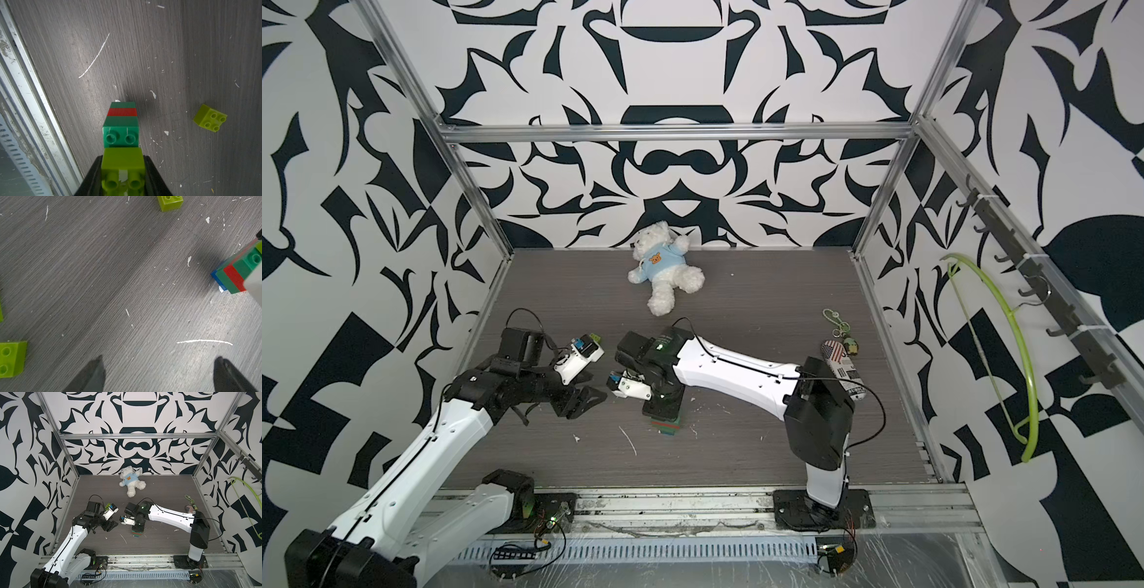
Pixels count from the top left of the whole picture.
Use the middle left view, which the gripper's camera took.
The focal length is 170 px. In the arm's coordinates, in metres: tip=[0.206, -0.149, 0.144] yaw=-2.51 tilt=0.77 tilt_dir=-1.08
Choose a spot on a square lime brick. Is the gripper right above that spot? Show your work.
Square lime brick: pixel (2, 360)
Spot straight below the gripper: (142, 345)
Error right in the picture ≈ -0.145 m
Error up in the picture ≈ -0.009 m
Picture right, in the arm's axes = (cos(yaw), sin(yaw)) = (cos(-2.51), sin(-2.51)) = (-0.807, -0.590)
Picture up, in the arm's axes = (-sin(yaw), cos(yaw)) = (0.590, -0.807)
Move = error right × picture right + error up × picture up = -0.145 × (-0.807, -0.590) + (-0.009) × (0.590, -0.807) = (0.112, 0.093) m
New position = tip + move = (0.206, -0.149) + (0.112, 0.093) = (0.318, -0.056) m
Length of the move = √(0.112² + 0.093²) = 0.146 m
Lined up (within 0.02 m)? 0.146 ≥ 0.02, so no
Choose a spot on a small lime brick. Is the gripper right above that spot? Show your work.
Small lime brick: pixel (169, 196)
Spot straight below the gripper: (142, 345)
Error right in the picture ≈ 0.035 m
Error up in the picture ≈ 0.191 m
Picture right, in the arm's axes = (cos(yaw), sin(yaw)) = (cos(-2.51), sin(-2.51)) = (-0.807, -0.590)
Picture up, in the arm's axes = (-sin(yaw), cos(yaw)) = (0.590, -0.807)
Move = error right × picture right + error up × picture up = 0.035 × (-0.807, -0.590) + 0.191 × (0.590, -0.807) = (0.084, -0.175) m
New position = tip + move = (0.206, -0.149) + (0.084, -0.175) = (0.290, -0.324) m
Length of the move = √(0.084² + (-0.175)²) = 0.194 m
Lined up (within 0.02 m)? 0.194 ≥ 0.02, so no
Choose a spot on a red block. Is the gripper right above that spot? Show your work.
Red block: pixel (236, 272)
Spot straight below the gripper: (142, 345)
Error right in the picture ≈ 0.093 m
Error up in the picture ≈ 0.071 m
Picture right, in the arm's axes = (cos(yaw), sin(yaw)) = (cos(-2.51), sin(-2.51)) = (-0.807, -0.590)
Picture up, in the arm's axes = (-sin(yaw), cos(yaw)) = (0.590, -0.807)
Move = error right × picture right + error up × picture up = 0.093 × (-0.807, -0.590) + 0.071 × (0.590, -0.807) = (-0.033, -0.112) m
New position = tip + move = (0.206, -0.149) + (-0.033, -0.112) = (0.173, -0.261) m
Length of the move = √((-0.033)² + (-0.112)²) = 0.117 m
Lined up (within 0.02 m)? 0.117 ≥ 0.02, so no
